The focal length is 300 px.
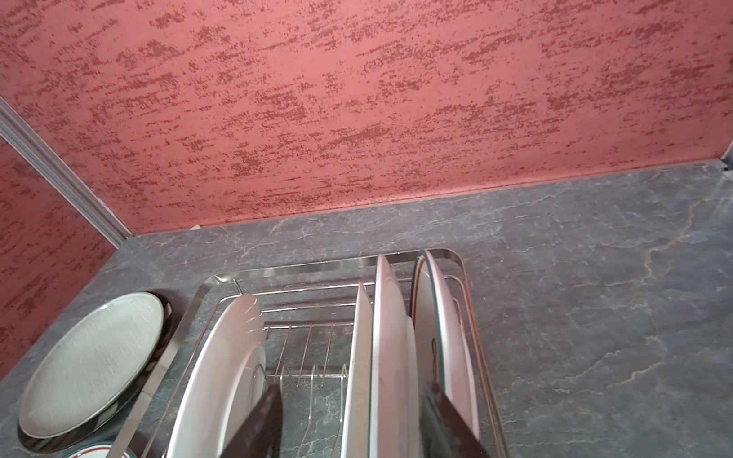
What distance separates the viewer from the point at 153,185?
62.8 centimetres

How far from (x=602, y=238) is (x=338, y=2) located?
44.1 centimetres

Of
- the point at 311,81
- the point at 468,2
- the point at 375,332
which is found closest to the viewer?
the point at 375,332

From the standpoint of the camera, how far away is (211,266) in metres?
0.56

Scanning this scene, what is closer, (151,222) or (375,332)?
(375,332)

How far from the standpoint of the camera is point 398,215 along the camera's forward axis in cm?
53.3

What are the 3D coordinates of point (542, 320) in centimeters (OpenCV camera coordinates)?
(19.6, 9.6, 35.2)

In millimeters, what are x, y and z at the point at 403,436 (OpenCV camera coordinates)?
(17, 92, 144)

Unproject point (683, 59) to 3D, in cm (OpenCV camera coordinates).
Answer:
(39.5, -19.9, 40.5)

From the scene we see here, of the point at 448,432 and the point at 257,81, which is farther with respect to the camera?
the point at 257,81

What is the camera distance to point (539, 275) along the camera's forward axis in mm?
392

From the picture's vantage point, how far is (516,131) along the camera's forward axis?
18.90 inches

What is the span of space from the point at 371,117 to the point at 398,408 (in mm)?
417

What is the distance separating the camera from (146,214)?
2.278 feet

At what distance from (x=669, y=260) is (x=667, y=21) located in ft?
0.87

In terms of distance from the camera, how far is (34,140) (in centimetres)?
57.1

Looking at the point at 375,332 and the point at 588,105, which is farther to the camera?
the point at 588,105

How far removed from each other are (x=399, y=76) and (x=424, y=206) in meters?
0.20

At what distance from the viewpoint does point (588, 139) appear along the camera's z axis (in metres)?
0.48

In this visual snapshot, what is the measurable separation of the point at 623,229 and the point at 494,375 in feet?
0.84

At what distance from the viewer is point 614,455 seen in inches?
10.35

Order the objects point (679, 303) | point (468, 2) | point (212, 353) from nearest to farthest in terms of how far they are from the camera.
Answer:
point (212, 353) → point (679, 303) → point (468, 2)

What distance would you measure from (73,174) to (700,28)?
108.0cm
